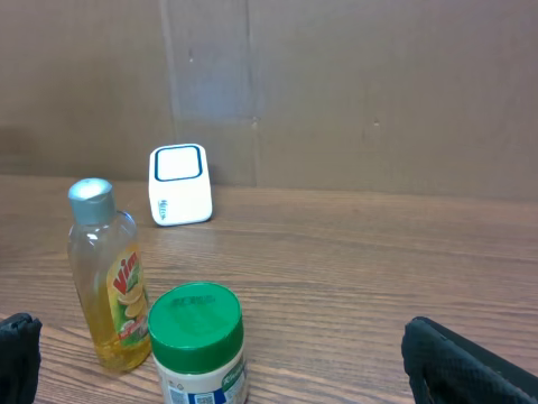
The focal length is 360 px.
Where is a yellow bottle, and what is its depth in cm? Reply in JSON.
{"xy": [104, 256], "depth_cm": 26.8}
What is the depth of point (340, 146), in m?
0.587
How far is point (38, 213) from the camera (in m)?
0.620
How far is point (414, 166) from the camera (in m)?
0.565
